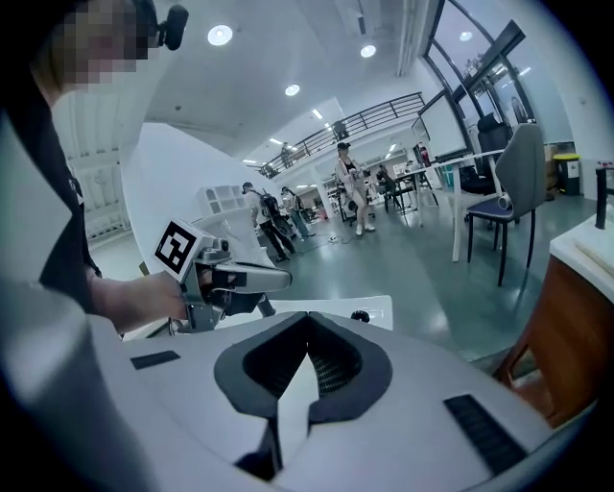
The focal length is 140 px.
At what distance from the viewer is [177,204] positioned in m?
2.018

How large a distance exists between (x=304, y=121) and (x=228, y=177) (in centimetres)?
485.3

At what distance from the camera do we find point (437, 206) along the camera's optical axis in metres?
2.157

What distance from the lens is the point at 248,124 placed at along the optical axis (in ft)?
17.552

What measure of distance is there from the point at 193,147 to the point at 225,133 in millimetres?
4458

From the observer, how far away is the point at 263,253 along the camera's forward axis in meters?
1.045

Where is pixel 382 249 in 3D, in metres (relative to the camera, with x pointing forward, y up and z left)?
(1.645, -0.103, -0.909)

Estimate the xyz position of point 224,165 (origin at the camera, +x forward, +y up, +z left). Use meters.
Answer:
(3.139, 1.890, 2.073)

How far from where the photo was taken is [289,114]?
525.5cm

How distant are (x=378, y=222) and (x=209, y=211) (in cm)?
333.2

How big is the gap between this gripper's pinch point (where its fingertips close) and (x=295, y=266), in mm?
2169

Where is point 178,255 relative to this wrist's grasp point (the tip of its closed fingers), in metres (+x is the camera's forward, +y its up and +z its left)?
(0.037, 0.036, 0.150)

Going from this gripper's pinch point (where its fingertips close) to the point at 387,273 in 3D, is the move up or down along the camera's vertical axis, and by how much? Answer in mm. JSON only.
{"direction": "down", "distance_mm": 236}

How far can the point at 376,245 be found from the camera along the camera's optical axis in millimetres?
1818

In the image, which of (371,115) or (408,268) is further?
(371,115)

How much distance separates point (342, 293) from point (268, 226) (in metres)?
1.826

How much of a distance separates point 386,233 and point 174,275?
93.25 inches

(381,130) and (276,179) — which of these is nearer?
(381,130)

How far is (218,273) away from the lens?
169 millimetres

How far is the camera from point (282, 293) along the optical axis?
5.172 feet

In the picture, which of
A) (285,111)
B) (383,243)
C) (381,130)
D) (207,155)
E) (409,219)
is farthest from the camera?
(285,111)

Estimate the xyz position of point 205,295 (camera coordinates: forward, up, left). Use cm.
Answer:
(16.4, -7.3, 13.5)

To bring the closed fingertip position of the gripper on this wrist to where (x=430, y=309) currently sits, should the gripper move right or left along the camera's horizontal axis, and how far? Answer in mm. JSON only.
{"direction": "right", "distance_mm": 725}

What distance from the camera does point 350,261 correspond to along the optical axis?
66.62 inches

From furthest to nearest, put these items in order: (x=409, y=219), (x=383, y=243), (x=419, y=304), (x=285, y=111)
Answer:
(x=285, y=111), (x=409, y=219), (x=383, y=243), (x=419, y=304)

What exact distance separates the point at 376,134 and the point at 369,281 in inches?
228.82

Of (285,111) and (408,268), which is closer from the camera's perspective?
(408,268)
